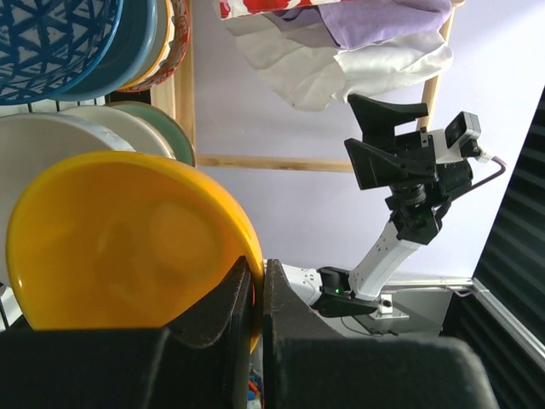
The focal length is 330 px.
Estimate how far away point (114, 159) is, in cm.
12.4
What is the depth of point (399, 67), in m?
0.47
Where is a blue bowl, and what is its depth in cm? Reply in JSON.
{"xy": [54, 43], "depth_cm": 17.7}
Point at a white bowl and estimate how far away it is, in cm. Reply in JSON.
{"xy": [145, 138], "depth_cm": 24.5}
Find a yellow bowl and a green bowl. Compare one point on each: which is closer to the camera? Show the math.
Yellow bowl: pixel (122, 238), depth ≈ 17.2 cm
Green bowl: pixel (173, 132), depth ≈ 32.8 cm
Comparison: 17.2 < 32.8
Closer: yellow bowl
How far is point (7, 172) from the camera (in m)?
0.18
